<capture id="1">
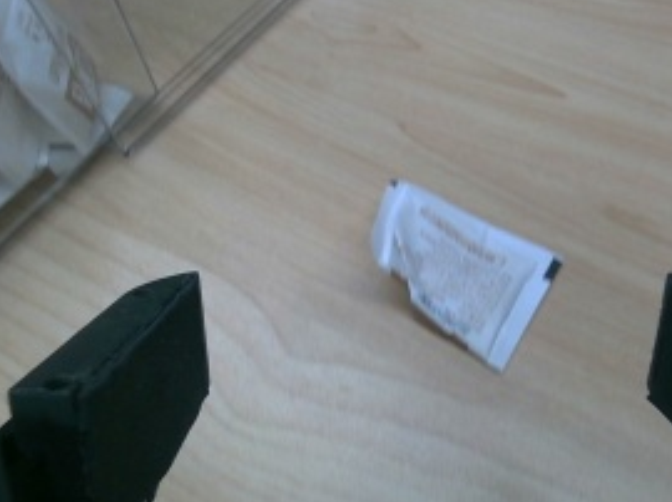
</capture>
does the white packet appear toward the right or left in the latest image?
Right.
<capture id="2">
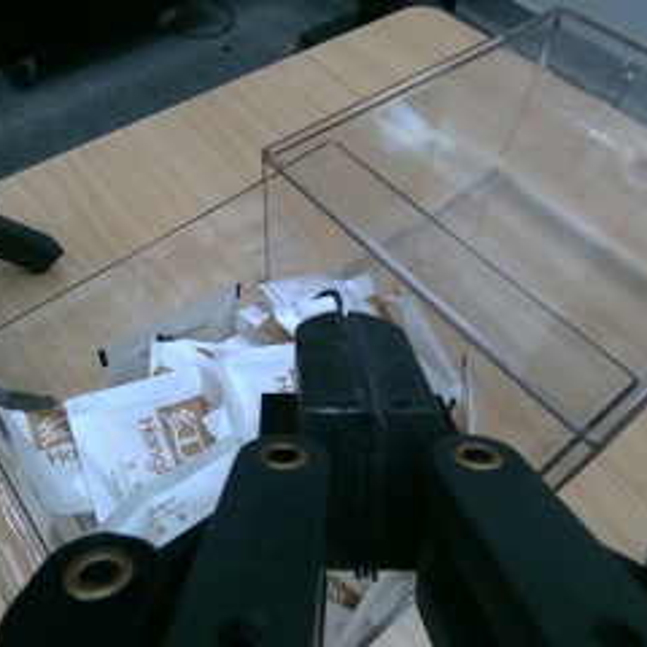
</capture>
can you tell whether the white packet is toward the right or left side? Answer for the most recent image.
Left.
